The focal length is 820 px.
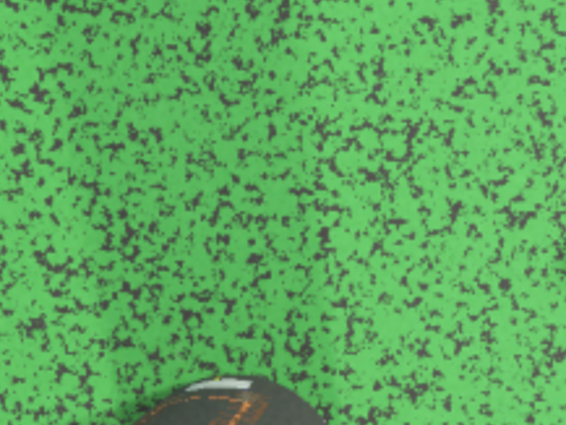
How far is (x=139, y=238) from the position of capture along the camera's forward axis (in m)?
0.25

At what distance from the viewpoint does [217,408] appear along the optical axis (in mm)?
200

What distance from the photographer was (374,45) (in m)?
0.24

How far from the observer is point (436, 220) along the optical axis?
23.8 cm

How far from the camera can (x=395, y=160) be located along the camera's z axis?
0.24 metres

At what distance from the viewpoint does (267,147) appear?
245 mm
